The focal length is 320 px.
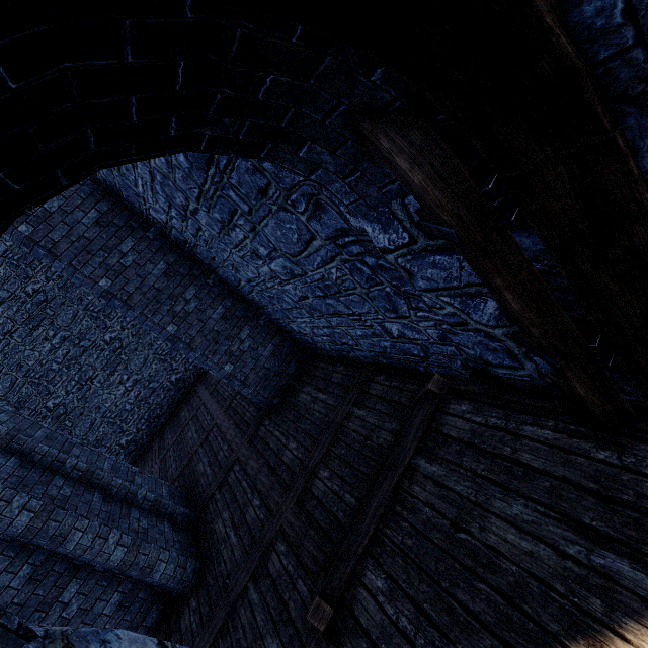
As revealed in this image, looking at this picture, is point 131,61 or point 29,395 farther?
point 29,395

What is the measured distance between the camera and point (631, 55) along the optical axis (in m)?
0.95

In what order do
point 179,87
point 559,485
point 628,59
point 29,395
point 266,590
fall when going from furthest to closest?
point 29,395 > point 266,590 > point 559,485 > point 179,87 > point 628,59

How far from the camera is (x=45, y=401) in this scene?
45.8 ft

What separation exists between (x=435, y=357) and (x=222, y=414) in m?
8.19

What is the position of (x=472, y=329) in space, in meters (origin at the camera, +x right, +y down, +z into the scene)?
(1.24, 0.05, 2.71)

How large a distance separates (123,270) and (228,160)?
470cm

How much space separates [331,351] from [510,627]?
5.37 meters

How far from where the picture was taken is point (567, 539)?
2186 mm

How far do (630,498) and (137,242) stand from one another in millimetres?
7896

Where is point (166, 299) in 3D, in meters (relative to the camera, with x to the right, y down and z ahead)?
(-3.35, -0.53, 6.90)

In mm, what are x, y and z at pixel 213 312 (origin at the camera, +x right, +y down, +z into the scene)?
(-2514, -264, 7348)

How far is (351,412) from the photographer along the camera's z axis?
564 cm

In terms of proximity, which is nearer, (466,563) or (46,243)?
(466,563)

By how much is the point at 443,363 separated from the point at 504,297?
2596 mm

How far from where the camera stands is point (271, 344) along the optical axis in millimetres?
7996

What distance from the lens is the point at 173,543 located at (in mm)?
6281

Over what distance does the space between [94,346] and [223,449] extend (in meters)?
10.1

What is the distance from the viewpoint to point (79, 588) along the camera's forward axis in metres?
5.39

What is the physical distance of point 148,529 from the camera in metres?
6.20

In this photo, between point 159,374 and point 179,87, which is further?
point 159,374

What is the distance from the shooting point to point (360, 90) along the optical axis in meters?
1.35

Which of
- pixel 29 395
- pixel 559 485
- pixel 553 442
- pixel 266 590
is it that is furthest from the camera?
pixel 29 395
